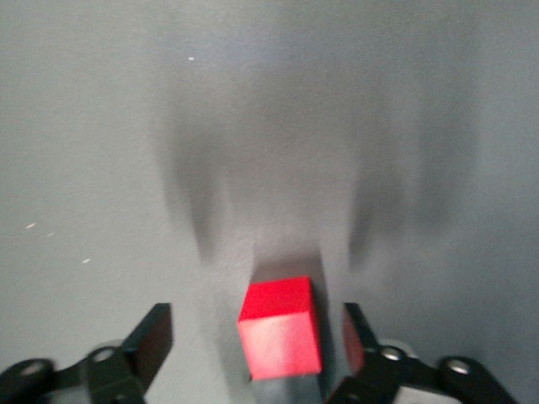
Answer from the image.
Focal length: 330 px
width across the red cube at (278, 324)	4 cm
